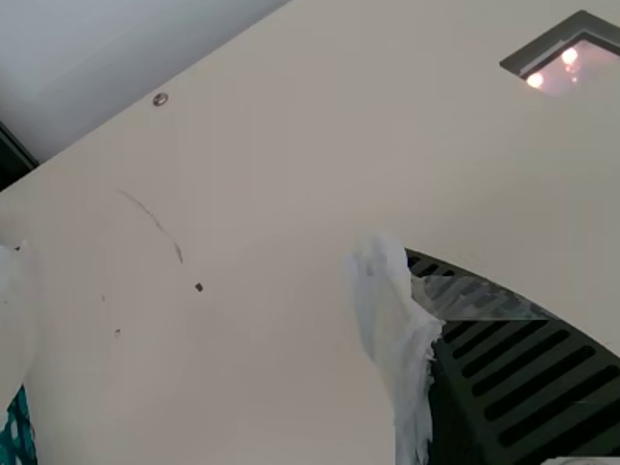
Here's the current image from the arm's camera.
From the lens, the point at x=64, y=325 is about 385mm away.
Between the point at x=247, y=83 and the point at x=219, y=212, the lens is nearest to the point at x=219, y=212.
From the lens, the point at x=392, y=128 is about 403mm away.
